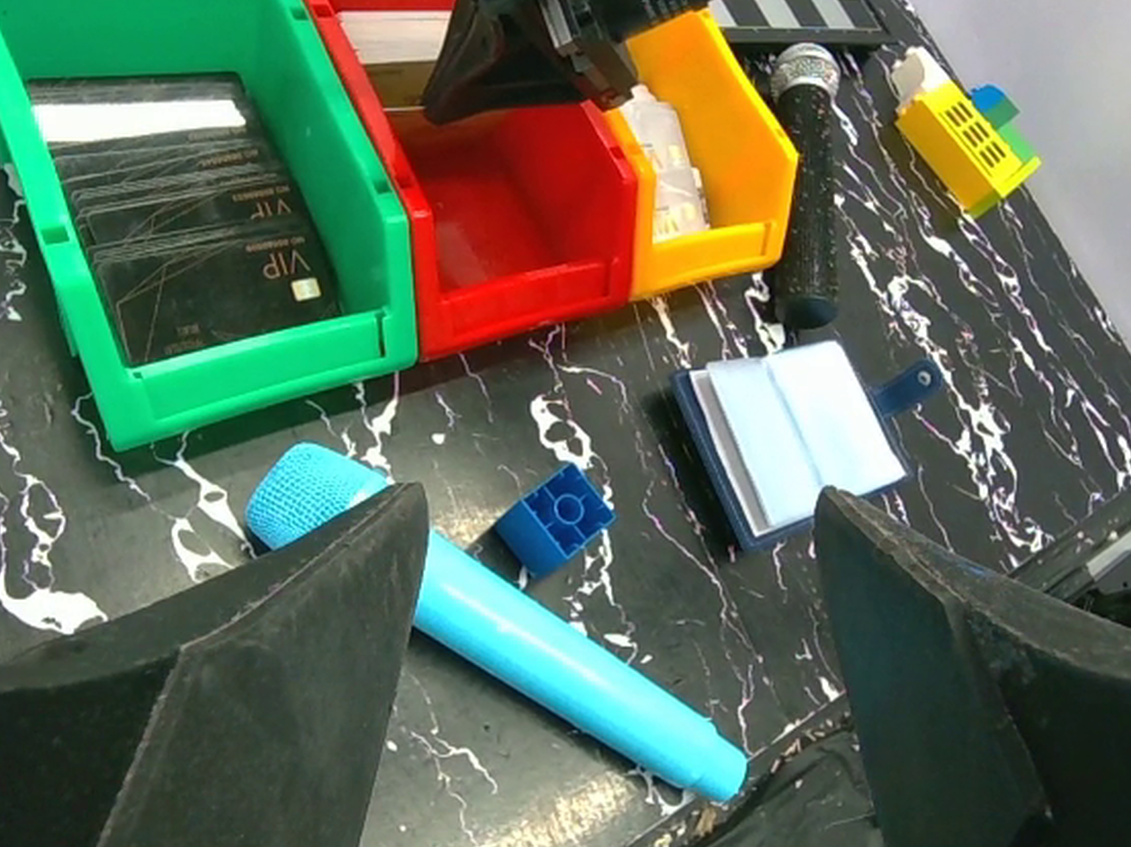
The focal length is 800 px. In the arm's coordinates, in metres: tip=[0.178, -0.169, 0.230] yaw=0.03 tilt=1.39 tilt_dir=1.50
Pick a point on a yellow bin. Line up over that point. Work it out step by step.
Yellow bin: pixel (741, 152)
Going straight down, the gripper lands at: (365, 679)
Error right in the picture ≈ 0.156 m
Error up in the picture ≈ 0.302 m
Picture right, in the arm's axes = (cos(yaw), sin(yaw)) = (cos(0.03), sin(0.03)) = (1.000, 0.030)
Picture up, in the arm's axes = (-sin(yaw), cos(yaw)) = (-0.030, 1.000)
Move = error right · picture right + error up · picture up = 0.156 · (1.000, 0.030) + 0.302 · (-0.030, 1.000) = (0.147, 0.307) m
New position = tip + move = (0.178, -0.169) + (0.147, 0.307) = (0.325, 0.138) m
Length of the move = √(0.147² + 0.307²) = 0.340 m
Already lined up (within 0.02 m)? 0.340 ≥ 0.02, so no
